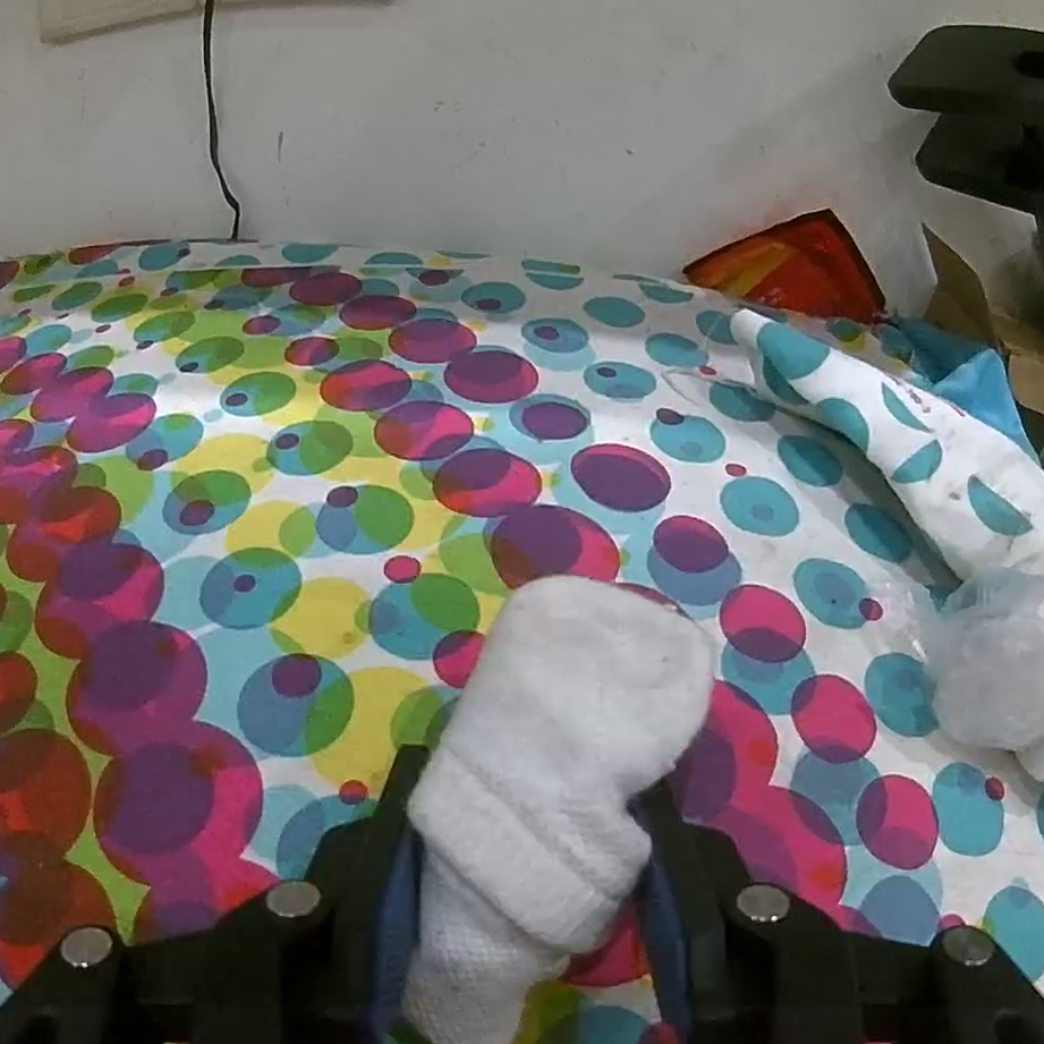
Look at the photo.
### Planning a pinch grasp: is the white sock narrower than the 50 mm finger gap?
(A) No (B) Yes
B

### Ranking the white sock and the black clamp stand by distance from the camera, which comes out farther?
(A) the black clamp stand (B) the white sock
A

